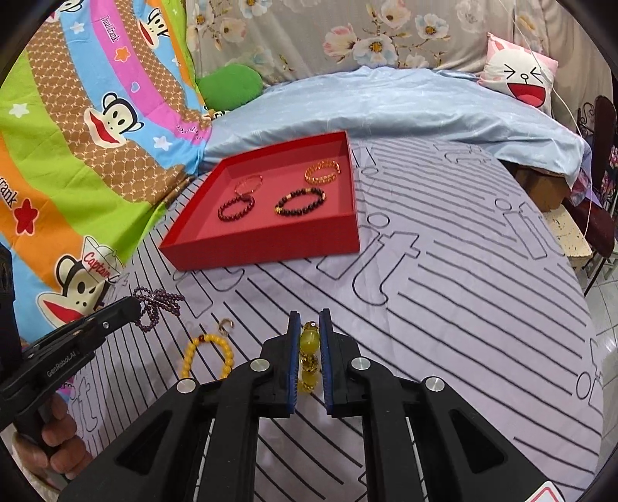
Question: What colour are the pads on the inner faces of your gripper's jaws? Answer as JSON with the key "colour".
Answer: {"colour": "blue"}

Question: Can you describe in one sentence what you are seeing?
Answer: A black gripper reaches over a striped cloth where beaded bracelets lie in and around an open red box, with a bed, cushions and a colourful cartoon-print cloth behind.

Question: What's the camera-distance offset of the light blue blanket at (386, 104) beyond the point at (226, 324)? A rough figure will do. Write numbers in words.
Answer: Twenty-six centimetres.

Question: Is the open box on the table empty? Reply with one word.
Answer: No

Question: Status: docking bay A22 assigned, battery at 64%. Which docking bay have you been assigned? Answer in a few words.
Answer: Docking bay A22

